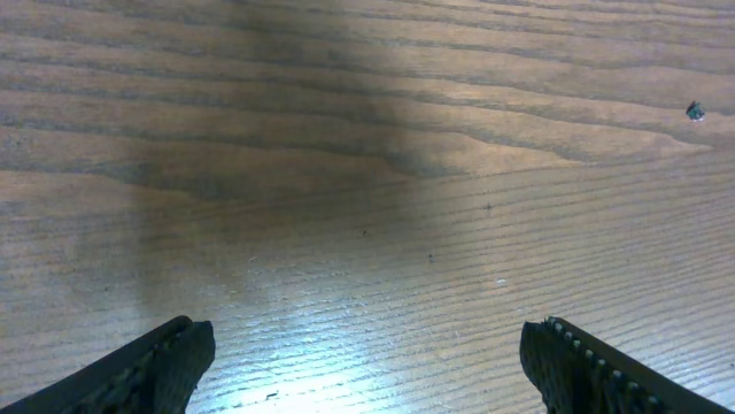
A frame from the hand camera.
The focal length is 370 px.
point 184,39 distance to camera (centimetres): 14.5
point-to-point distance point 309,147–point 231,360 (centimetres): 9.0
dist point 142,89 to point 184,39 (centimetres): 2.5
